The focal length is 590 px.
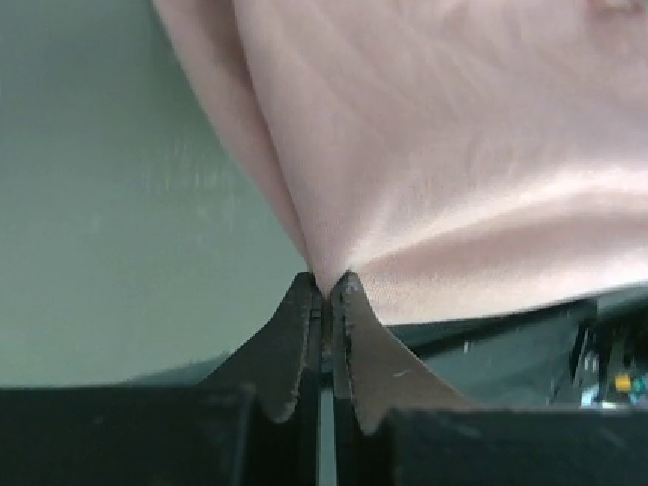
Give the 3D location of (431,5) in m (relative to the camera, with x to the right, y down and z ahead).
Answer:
(0.045, -0.101, 0.243)

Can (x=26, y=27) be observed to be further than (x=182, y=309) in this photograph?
No

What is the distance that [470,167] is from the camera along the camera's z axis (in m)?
0.175

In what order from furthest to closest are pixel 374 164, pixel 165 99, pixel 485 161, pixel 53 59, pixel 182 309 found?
pixel 182 309 > pixel 165 99 > pixel 53 59 > pixel 485 161 > pixel 374 164

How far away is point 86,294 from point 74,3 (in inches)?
4.50

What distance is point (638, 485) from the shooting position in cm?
3.1

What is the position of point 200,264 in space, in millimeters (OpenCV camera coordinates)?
(-56, 10, 267)

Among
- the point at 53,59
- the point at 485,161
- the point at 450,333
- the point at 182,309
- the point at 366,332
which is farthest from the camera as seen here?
the point at 450,333

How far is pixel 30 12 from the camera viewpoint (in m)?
0.193

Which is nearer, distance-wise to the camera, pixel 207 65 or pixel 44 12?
pixel 44 12

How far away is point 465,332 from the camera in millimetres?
401

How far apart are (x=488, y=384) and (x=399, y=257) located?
30.8cm

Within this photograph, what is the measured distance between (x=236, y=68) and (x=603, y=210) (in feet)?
0.472

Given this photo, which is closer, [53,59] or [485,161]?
[485,161]

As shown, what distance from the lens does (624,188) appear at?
20.8 centimetres

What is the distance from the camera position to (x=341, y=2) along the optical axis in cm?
22.1

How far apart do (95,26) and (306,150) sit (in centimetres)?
10.8

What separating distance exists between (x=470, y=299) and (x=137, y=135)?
0.469 ft

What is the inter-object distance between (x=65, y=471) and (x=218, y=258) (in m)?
0.241

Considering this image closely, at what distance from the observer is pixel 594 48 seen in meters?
0.269

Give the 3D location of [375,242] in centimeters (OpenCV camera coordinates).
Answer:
(1.3, 0.0, 15.1)

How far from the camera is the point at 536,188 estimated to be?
0.605ft

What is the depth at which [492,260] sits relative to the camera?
17.3 cm
